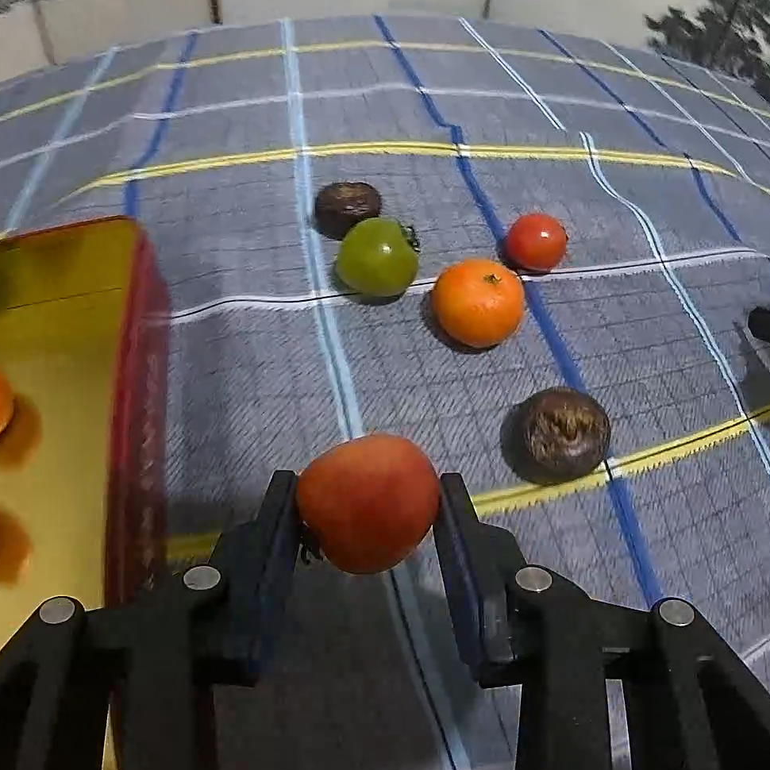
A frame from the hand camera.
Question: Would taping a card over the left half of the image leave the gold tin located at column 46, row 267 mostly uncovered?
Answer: no

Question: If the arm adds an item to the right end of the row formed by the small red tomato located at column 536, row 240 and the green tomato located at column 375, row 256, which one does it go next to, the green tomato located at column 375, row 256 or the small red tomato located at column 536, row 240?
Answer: the small red tomato

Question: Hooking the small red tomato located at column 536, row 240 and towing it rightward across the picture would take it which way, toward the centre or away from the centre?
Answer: away from the centre

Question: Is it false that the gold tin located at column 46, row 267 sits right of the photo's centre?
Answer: yes

